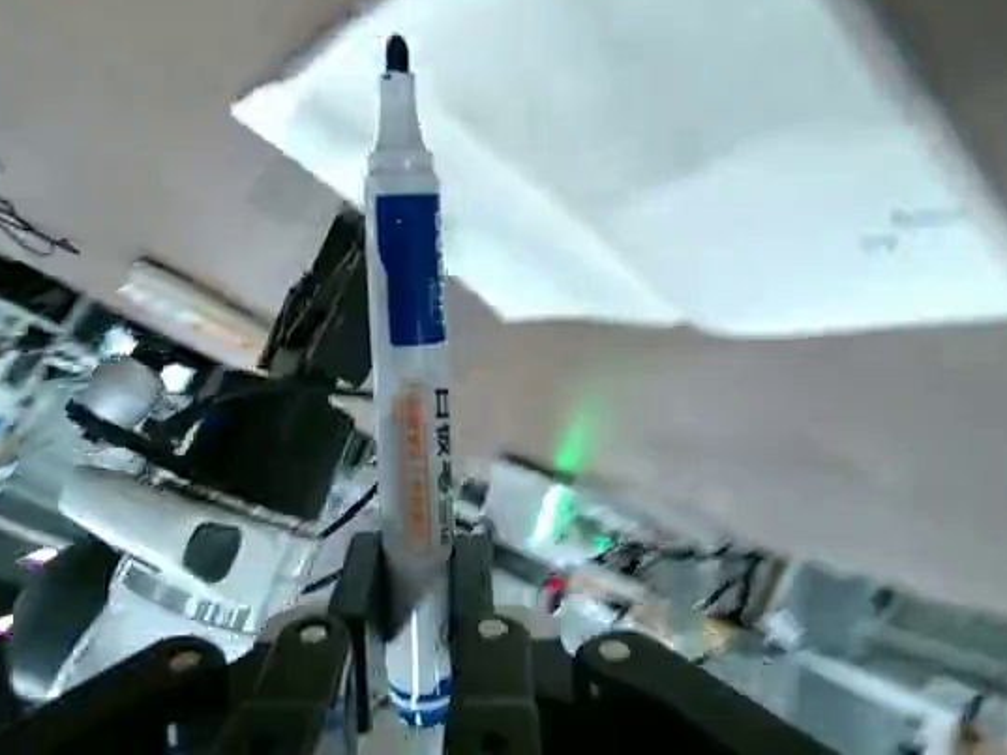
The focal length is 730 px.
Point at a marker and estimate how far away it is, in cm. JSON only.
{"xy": [411, 370], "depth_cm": 13.4}
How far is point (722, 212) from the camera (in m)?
0.256
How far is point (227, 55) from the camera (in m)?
0.325
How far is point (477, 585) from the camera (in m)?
0.124
